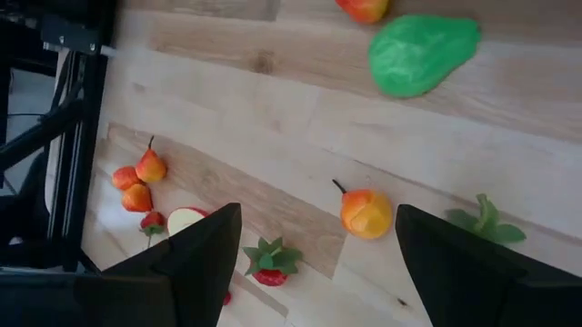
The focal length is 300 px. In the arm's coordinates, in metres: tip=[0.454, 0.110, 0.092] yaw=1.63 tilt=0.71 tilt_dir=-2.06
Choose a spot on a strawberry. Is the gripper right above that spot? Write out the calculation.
Strawberry: at (274, 258)
Spot straight below the gripper: (400, 191)
Offset right in the picture ≈ -0.081 m
Offset up in the picture ≈ -0.051 m
Picture right, in the arm's axes = (cos(yaw), sin(yaw)) = (cos(1.63), sin(1.63)) = (-0.059, 0.998)
Picture up, in the arm's axes = (-sin(yaw), cos(yaw)) = (-0.998, -0.059)
Move = offset right × picture right + offset up × picture up = -0.081 × (-0.059, 0.998) + (-0.051) × (-0.998, -0.059) = (0.056, -0.078) m
Goal = tip + move = (0.454, 0.110) + (0.056, -0.078) = (0.510, 0.032) m
Length of the move = √(0.056² + (-0.078)²) = 0.096 m
Lined up (within 0.02 m)? 0.096 ≥ 0.02, so no
